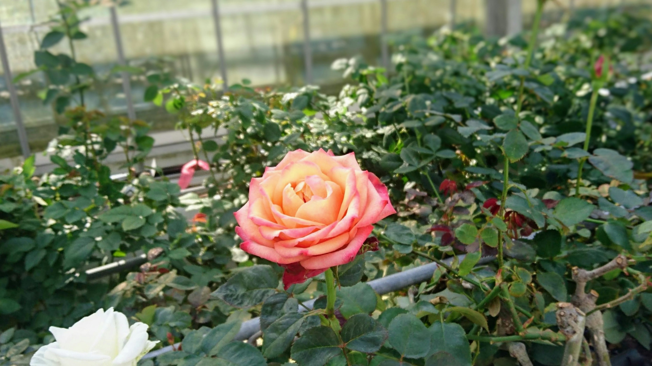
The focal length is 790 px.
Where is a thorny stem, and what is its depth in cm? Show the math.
Position in the image: (502, 207)
Edges: (498, 267), (506, 154)
Size in the image = sqrt((506 - 498)**2 + (267 - 154)**2) = 113 px
Actual size ~ 10.4 cm
Depth = focal length * actual size / size in the image = 790 * 10.4 / 113 = 72.7 cm
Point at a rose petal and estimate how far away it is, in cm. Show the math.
Position in the image: (315, 247)
Edges: (278, 253), (348, 241)
Size in the image = sqrt((348 - 278)**2 + (253 - 241)**2) = 71 px
Actual size ~ 4.9 cm
Depth = focal length * actual size / size in the image = 790 * 4.9 / 71 = 54.5 cm
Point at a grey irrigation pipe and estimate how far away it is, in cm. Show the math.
Position in the image: (375, 284)
Edges: (145, 357), (495, 258)
Size in the image = sqrt((495 - 145)**2 + (357 - 258)**2) = 364 px
Actual size ~ 35.3 cm
Depth = focal length * actual size / size in the image = 790 * 35.3 / 364 = 76.6 cm
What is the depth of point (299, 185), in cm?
57.6
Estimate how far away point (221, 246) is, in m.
0.960
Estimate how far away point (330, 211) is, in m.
0.560
